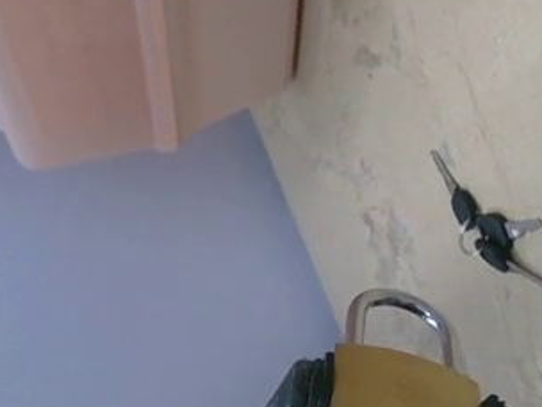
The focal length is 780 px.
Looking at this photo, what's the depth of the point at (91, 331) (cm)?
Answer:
It's roughly 75.1 cm from the lens.
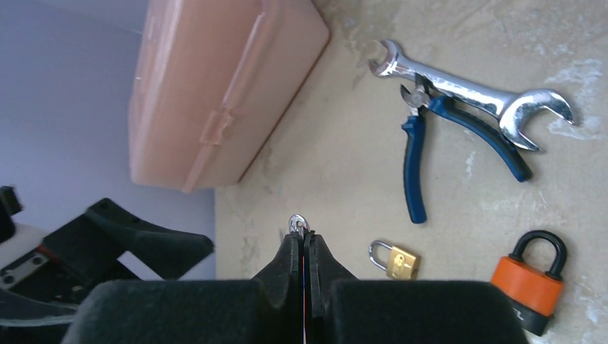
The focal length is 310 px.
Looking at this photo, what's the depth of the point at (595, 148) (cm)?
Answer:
It's roughly 21.5 cm from the lens.
